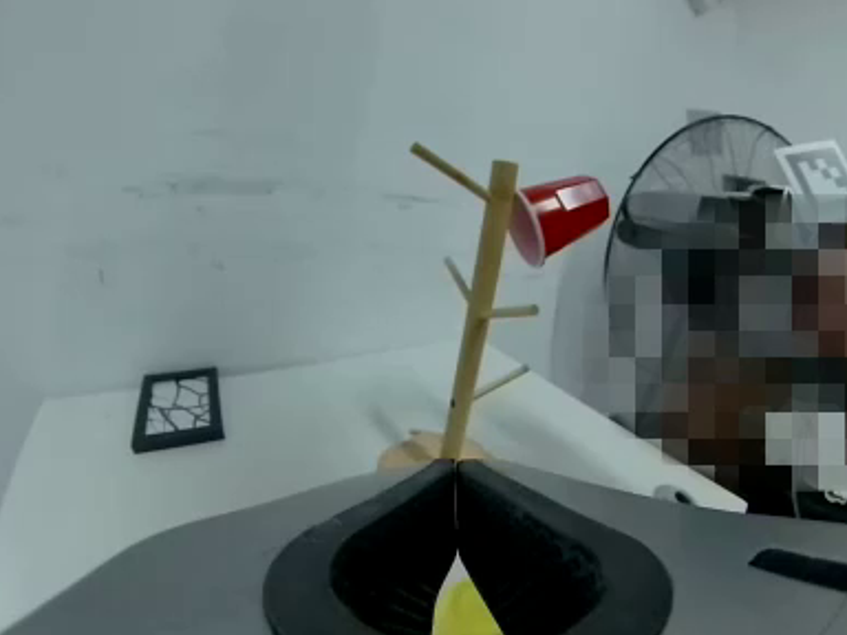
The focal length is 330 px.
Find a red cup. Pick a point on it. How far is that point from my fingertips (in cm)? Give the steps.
Where the fingertips would meet: pixel (469, 451), depth ~ 11.0 cm
Red cup: pixel (559, 212), depth ~ 25.2 cm
Ahead = object depth - fingertip depth = 25.2 - 11.0 = 14.2 cm
Right of the fingertips ~ 8.1 cm
Down from the fingertips ~ -12.1 cm
Distance = sqrt(ahead**2 + right**2 + down**2) = sqrt(14.2**2 + 8.1**2 + (-12.1)**2) = 20.3 cm
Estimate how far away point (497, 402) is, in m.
0.53
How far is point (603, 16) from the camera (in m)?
0.68
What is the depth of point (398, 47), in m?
0.45
